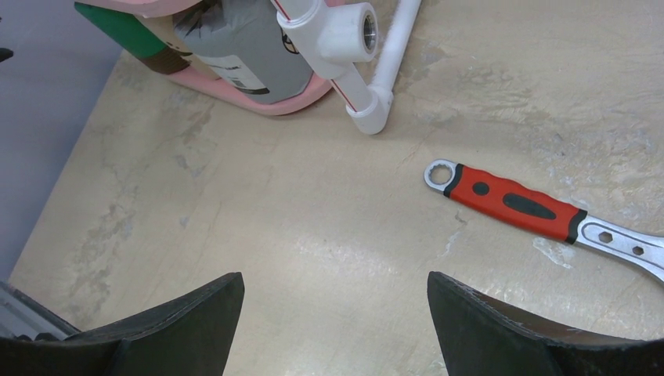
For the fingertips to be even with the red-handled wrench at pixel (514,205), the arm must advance 0.12 m.
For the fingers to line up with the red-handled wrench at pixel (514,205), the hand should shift 0.15 m right.
